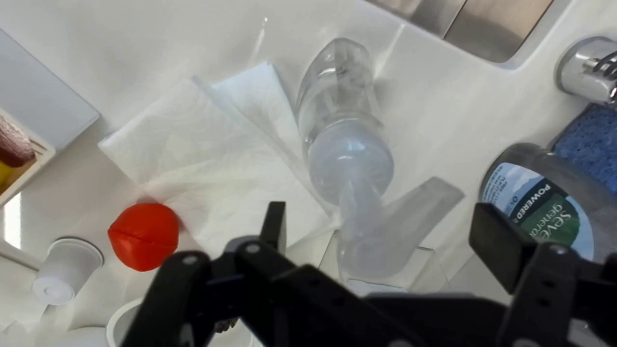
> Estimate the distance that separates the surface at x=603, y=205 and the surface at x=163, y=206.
~34 centimeters.
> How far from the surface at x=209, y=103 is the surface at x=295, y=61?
~7 centimeters.
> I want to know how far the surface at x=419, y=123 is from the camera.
~30 centimeters.
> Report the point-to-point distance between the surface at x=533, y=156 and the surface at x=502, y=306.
~24 centimeters.
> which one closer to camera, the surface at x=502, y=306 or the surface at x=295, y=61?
The surface at x=502, y=306.
